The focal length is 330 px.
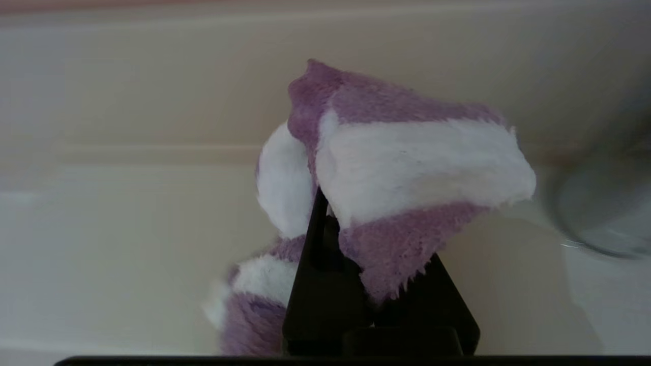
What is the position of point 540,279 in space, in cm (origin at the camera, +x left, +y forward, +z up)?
(-9.9, 15.1, -4.3)

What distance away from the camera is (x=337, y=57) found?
0.16 meters

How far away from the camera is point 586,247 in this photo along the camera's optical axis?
0.505ft

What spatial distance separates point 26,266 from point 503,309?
0.27 meters

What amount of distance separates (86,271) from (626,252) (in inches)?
11.10

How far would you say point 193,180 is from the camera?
0.707ft

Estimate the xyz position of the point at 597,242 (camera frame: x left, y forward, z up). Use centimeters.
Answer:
(-12.6, 15.2, -2.6)

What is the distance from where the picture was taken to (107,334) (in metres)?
0.17

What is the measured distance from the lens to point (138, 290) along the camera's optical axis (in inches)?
7.06

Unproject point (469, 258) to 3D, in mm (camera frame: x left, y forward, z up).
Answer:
(-71, 163, -36)

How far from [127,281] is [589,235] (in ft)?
0.78

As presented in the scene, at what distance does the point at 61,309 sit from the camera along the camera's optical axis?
179 mm

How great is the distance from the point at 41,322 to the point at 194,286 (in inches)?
3.32

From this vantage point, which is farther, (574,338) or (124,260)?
(124,260)

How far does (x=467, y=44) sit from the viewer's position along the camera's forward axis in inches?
5.81

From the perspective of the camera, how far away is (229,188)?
21.1 centimetres

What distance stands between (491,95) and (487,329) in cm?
11.1

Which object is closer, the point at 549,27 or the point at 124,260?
the point at 549,27

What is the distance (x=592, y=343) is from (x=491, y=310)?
0.127 feet

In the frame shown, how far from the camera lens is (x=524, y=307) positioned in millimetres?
147
